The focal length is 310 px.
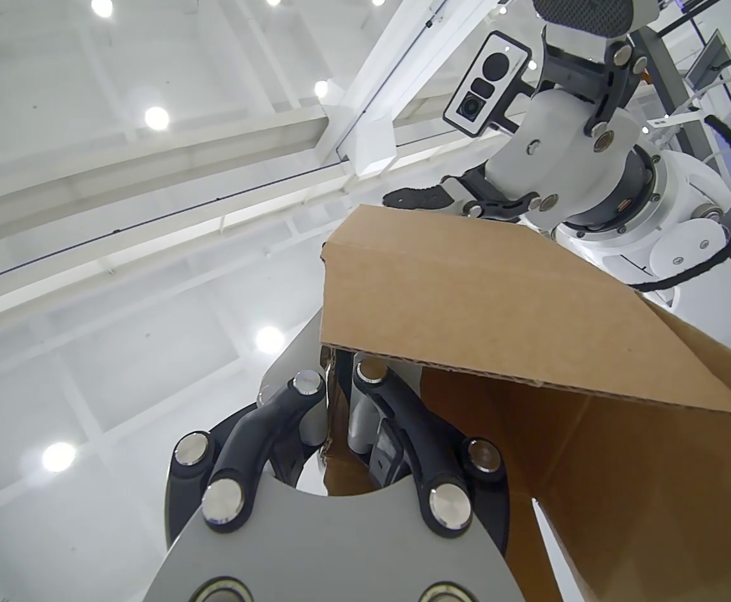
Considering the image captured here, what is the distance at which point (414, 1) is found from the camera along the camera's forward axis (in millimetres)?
2557

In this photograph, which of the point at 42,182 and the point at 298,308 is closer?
the point at 42,182

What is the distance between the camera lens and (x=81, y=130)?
8.514ft

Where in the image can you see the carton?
(501, 310)

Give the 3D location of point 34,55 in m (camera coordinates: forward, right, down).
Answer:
(2.404, -3.215, -2.387)

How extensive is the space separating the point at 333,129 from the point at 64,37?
2.851m

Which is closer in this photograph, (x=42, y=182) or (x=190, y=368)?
(x=42, y=182)

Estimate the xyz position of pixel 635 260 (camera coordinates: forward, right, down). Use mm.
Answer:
(237, 212, -32)

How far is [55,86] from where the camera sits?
8.217 feet

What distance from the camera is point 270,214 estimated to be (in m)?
3.536

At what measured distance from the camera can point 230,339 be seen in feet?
10.983

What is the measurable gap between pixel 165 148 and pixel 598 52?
346.1cm

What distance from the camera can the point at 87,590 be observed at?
104.06 inches

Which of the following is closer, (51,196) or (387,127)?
(51,196)

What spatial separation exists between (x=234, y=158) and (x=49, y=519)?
4.125m

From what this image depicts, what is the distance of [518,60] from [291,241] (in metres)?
3.633

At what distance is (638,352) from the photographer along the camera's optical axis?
67 mm

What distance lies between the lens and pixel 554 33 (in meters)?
0.130
